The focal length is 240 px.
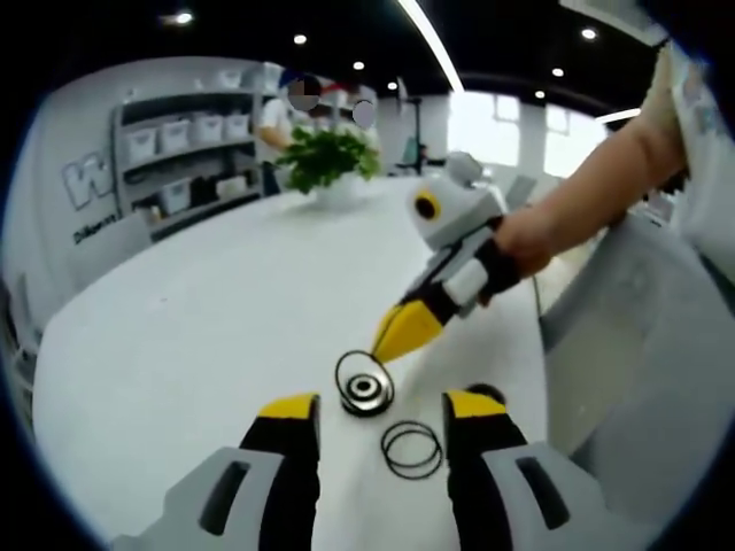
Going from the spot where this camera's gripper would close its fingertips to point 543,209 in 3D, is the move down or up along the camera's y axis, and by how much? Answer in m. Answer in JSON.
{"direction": "up", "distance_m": 0.130}

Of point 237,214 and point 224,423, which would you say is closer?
point 224,423

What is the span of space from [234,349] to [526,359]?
0.332 meters

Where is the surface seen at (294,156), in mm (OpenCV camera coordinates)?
(-267, -413, 692)

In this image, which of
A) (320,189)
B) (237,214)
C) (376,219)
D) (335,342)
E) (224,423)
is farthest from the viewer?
(237,214)

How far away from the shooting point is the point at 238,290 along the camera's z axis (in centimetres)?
36.1

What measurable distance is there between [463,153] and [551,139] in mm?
5165

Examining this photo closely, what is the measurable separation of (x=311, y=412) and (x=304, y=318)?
0.727ft

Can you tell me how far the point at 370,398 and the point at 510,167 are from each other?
500.1 centimetres

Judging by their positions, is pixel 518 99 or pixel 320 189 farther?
pixel 518 99

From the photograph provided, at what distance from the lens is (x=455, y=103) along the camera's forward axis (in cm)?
364.8

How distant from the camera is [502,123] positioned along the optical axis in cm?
346.9

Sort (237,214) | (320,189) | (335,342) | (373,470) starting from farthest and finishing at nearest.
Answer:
1. (237,214)
2. (320,189)
3. (335,342)
4. (373,470)

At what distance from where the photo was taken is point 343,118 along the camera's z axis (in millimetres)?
3099

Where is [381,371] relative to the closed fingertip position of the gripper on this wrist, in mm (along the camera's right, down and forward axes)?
(2, 27, 109)

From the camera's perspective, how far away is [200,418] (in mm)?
161

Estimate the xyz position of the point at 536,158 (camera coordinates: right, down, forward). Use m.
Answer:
(3.075, -2.376, 3.491)

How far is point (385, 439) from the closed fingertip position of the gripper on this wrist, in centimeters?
8.0

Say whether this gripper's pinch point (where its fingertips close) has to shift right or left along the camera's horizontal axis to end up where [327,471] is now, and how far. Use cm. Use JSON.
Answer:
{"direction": "left", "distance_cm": 3.9}

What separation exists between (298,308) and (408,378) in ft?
0.585

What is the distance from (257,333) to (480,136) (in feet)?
16.402

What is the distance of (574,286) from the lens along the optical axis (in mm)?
236

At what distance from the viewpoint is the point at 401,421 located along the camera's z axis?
0.578 ft

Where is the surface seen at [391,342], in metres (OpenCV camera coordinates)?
(0.010, 0.039, 0.155)

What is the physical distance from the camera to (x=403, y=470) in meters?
0.140

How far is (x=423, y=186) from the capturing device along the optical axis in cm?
20.2

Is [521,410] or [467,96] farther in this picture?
[467,96]
